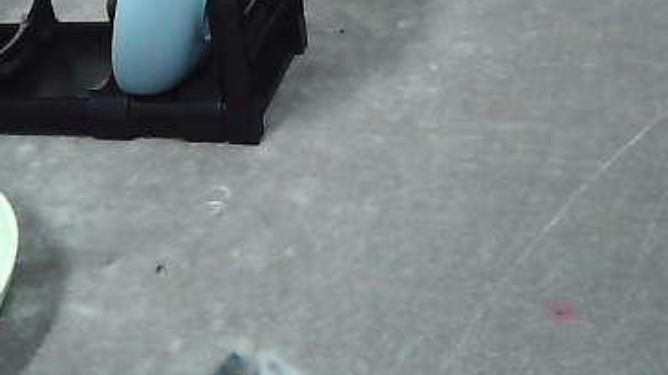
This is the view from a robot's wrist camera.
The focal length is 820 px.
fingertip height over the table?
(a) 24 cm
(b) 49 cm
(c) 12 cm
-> c
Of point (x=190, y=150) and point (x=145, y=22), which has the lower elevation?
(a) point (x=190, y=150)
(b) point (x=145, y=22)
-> a
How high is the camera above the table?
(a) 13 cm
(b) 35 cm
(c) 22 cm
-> c
